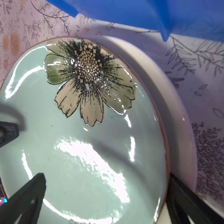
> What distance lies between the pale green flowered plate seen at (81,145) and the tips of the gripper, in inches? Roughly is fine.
2
